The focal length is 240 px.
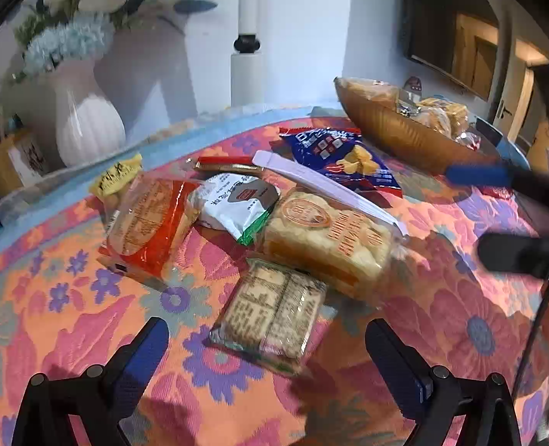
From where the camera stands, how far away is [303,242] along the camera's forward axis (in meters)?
0.131

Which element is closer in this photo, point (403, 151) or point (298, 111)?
point (403, 151)

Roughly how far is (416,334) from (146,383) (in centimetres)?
15.5

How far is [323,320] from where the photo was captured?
0.129m

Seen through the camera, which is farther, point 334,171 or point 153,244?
point 334,171

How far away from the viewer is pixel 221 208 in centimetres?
16.8

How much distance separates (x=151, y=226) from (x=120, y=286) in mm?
51

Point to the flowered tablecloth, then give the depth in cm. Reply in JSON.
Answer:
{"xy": [69, 327], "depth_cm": 10.6}

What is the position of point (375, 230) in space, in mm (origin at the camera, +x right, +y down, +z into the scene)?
(63, 3, 141)

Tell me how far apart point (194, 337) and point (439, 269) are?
0.619 ft

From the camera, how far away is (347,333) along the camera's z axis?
12.4cm

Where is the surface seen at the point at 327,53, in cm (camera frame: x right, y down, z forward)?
(11.4, -36.0, 39.6)

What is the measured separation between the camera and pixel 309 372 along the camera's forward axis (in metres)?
0.107

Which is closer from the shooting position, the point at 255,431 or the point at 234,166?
the point at 255,431

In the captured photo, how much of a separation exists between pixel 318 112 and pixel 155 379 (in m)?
0.353

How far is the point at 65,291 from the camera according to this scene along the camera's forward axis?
0.125 m

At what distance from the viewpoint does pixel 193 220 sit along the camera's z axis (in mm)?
164

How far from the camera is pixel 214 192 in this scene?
0.594 ft
